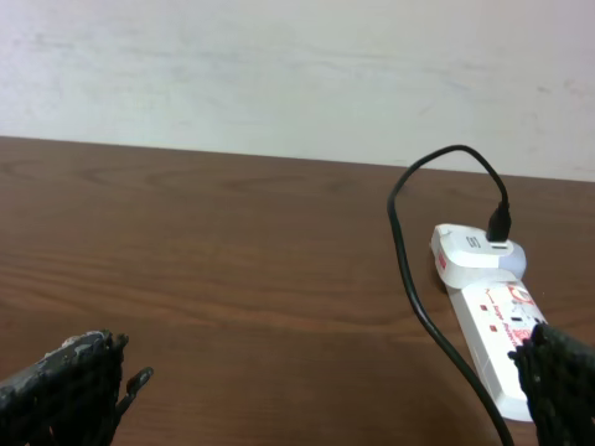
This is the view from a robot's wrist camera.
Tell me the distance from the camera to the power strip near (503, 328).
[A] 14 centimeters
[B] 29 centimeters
B
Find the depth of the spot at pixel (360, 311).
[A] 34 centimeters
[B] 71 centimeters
A
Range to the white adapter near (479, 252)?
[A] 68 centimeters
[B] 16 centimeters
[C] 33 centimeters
C
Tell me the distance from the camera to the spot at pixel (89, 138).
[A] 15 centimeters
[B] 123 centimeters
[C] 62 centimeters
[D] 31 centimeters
C
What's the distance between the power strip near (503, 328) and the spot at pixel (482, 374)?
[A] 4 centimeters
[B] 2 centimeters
A
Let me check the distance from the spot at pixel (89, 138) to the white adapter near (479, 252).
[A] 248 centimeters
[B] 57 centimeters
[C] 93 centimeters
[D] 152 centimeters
B
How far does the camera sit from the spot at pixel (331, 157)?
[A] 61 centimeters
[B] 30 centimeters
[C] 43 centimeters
A
